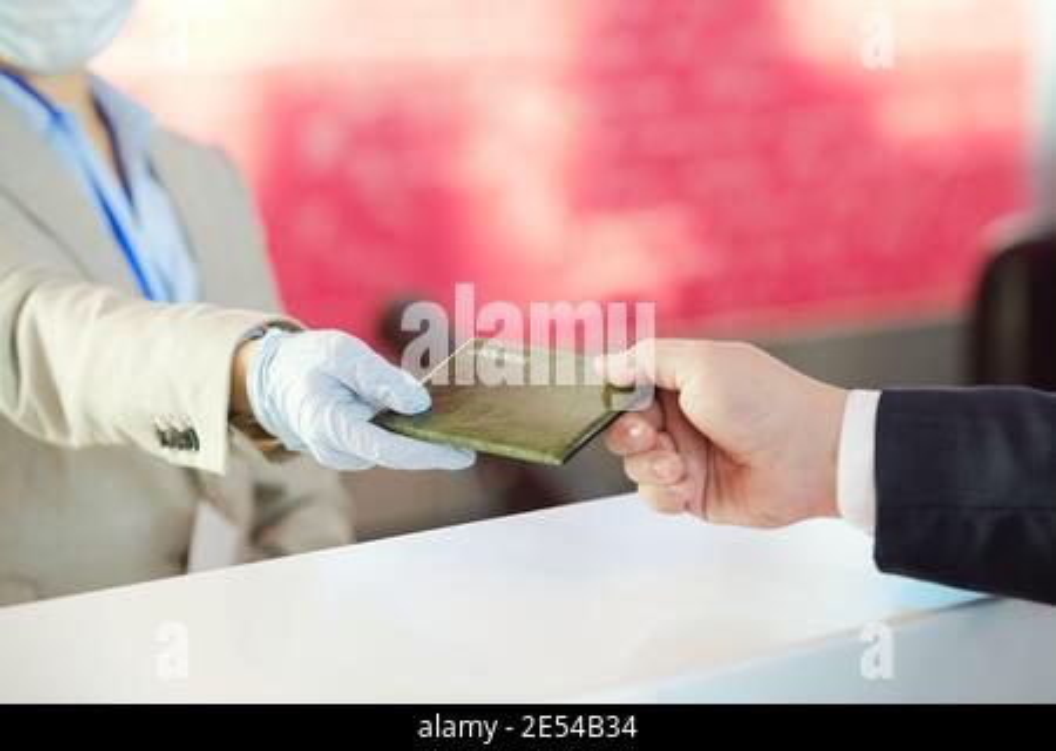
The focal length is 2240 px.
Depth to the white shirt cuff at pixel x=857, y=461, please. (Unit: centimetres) Roughly 123.4 centimetres.
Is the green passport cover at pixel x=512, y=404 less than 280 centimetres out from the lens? Yes.
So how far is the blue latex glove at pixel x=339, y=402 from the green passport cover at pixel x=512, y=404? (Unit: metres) Roughly 0.101 metres.
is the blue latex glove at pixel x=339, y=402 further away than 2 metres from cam No.
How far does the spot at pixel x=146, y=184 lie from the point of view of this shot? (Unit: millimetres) Roughly 1426 millimetres.
